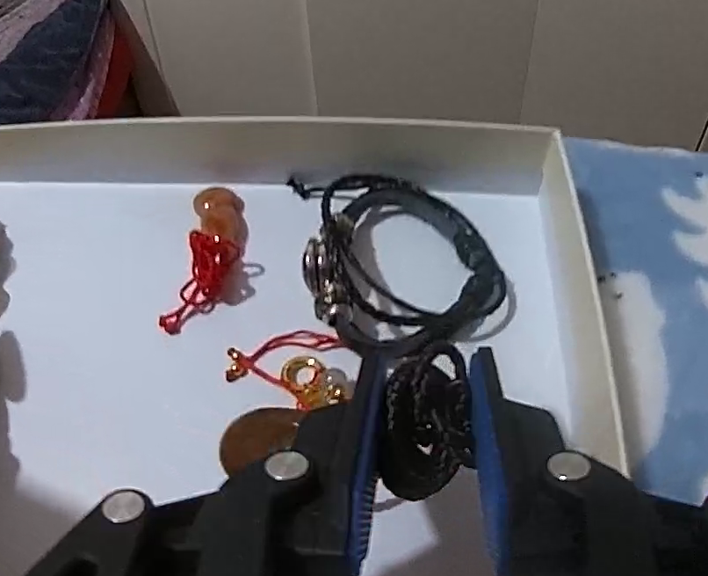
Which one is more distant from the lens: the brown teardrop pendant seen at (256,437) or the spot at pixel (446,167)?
the spot at pixel (446,167)
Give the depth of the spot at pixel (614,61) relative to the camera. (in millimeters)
843 mm
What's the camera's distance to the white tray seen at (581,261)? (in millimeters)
149 mm
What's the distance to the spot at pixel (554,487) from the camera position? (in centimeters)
7.1 cm
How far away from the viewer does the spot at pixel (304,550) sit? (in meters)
0.067 m
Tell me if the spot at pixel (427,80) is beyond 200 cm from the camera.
no
